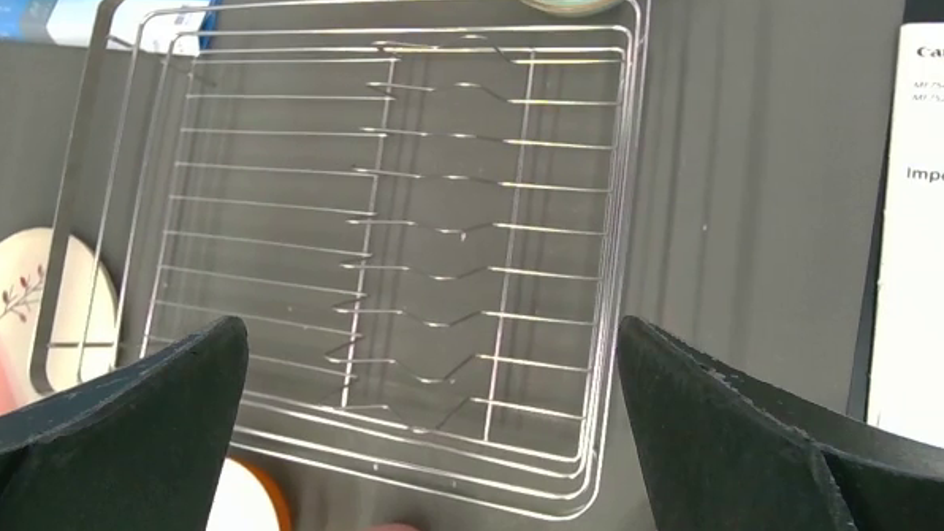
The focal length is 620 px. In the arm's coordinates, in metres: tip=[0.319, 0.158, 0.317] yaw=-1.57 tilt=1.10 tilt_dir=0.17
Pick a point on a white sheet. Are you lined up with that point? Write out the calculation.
White sheet: at (916, 224)
Where the gripper would land if lowered vertically: (574, 356)
Gap right in the image ≈ 0.210 m
Gap up in the image ≈ 0.078 m
Image right, in the arm's axes = (cos(yaw), sin(yaw)) = (cos(-1.57), sin(-1.57)) = (0.001, -1.000)
Image up, in the arm's axes = (-sin(yaw), cos(yaw)) = (1.000, 0.001)
Move = gap right × image right + gap up × image up = 0.210 × (0.001, -1.000) + 0.078 × (1.000, 0.001) = (0.078, -0.210) m
Target = tip + move = (0.319, 0.158) + (0.078, -0.210) = (0.397, -0.052) m
Distance to move = √(0.078² + (-0.210)²) = 0.224 m
Lined up (within 0.02 m)? 0.224 ≥ 0.02, so no
